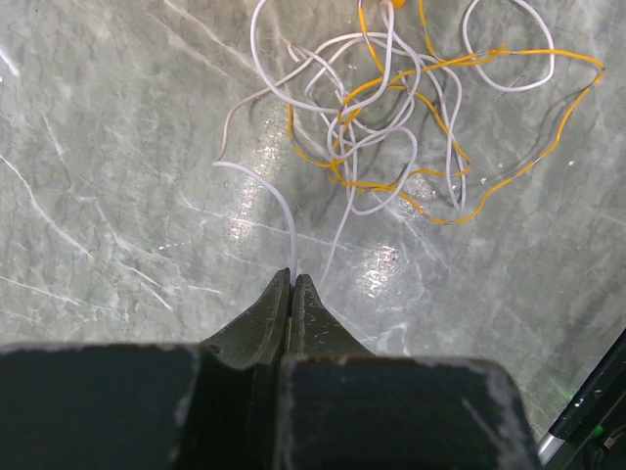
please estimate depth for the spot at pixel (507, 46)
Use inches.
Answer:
Approx. 7.1in.
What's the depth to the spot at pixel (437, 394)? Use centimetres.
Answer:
Approx. 3.2cm.
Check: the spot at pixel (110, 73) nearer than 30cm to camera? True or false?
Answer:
True.
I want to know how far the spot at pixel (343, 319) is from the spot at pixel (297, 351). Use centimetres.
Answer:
Approx. 15.6cm.
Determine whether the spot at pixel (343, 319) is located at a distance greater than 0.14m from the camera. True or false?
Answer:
True.
